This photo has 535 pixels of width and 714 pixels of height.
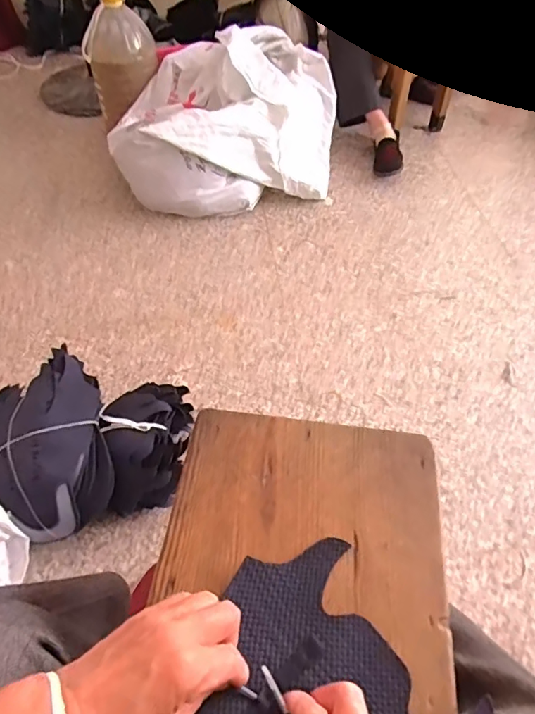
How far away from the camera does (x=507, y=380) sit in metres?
1.033

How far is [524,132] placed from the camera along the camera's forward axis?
1.674 meters

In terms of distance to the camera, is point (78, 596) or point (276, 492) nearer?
point (276, 492)

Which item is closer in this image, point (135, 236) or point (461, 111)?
point (135, 236)

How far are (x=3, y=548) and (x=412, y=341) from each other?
0.845m

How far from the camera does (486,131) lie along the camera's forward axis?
5.496 feet

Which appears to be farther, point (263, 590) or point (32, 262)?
point (32, 262)

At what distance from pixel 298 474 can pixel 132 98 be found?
1.344 meters

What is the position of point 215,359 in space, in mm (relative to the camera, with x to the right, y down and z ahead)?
(-111, 5, 1060)

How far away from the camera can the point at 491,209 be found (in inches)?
55.17

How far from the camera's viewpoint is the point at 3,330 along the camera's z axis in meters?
1.085

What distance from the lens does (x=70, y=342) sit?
1.071m

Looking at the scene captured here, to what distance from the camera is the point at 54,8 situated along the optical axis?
1814 millimetres

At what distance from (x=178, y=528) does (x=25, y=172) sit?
4.484ft

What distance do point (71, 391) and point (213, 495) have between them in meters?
0.452

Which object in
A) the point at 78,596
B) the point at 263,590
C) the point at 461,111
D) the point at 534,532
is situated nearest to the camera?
the point at 263,590

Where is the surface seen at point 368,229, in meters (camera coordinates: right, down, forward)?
(0.270, -0.340, 1.340)

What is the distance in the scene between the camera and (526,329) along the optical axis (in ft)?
3.680

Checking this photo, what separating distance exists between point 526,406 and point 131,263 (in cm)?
93.7

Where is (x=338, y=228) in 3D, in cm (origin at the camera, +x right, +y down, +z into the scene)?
(18.9, -34.3, 133.8)

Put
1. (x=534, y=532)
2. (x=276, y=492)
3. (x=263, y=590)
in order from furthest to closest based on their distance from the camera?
1. (x=534, y=532)
2. (x=276, y=492)
3. (x=263, y=590)

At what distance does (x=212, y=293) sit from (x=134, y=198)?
396mm

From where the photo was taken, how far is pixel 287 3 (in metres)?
1.473
